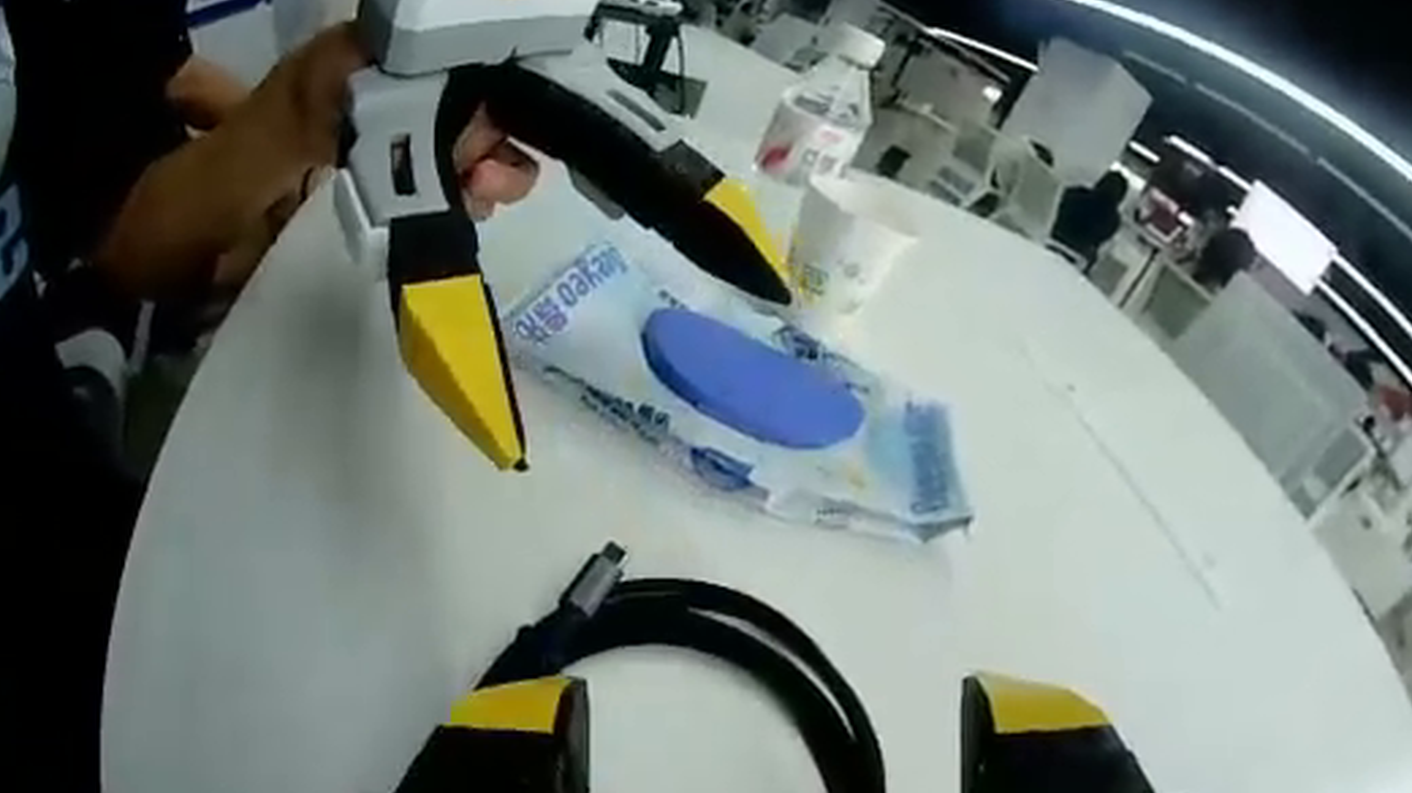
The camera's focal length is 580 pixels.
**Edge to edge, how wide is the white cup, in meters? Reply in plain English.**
It's about 0.055 m across.

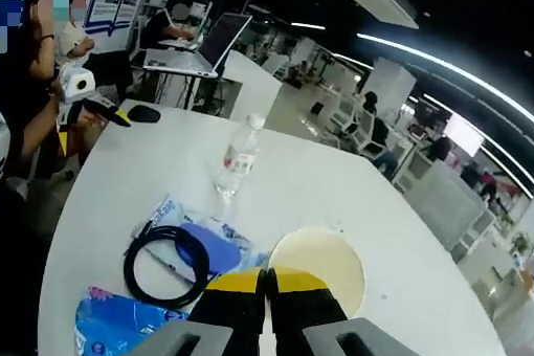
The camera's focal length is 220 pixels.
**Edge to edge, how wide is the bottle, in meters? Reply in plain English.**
It's about 0.053 m across.

